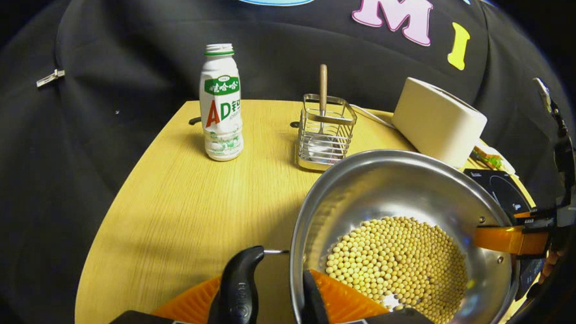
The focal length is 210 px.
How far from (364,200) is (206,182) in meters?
0.21

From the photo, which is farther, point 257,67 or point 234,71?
point 257,67

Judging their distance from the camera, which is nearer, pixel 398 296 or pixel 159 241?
pixel 398 296

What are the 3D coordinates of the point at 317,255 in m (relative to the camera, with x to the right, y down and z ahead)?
(0.029, 0.098, 0.178)

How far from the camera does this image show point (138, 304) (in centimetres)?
11.2

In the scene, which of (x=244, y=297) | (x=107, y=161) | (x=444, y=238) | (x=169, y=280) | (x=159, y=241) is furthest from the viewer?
(x=107, y=161)

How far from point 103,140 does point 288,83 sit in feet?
2.09

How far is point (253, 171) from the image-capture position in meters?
0.31

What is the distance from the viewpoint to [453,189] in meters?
0.22

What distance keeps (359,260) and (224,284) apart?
14.4cm

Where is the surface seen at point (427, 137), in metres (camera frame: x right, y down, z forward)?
(0.319, -0.070, 0.399)

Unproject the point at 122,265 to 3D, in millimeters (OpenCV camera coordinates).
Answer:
(-174, 119, 143)

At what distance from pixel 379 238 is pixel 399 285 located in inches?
2.71

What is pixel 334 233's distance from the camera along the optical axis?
0.20m

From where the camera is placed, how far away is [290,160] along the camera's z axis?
0.34 meters

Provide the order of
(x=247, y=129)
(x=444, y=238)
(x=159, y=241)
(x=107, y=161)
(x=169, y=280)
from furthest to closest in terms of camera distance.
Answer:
1. (x=107, y=161)
2. (x=247, y=129)
3. (x=444, y=238)
4. (x=159, y=241)
5. (x=169, y=280)

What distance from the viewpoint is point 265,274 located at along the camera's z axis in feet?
0.58

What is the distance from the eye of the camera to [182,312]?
6.6 cm

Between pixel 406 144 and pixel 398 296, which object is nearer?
pixel 398 296

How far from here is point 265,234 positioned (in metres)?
0.22

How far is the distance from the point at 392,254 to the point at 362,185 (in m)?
0.10

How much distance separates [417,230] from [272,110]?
17.21 inches

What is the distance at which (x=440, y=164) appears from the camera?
22.0cm
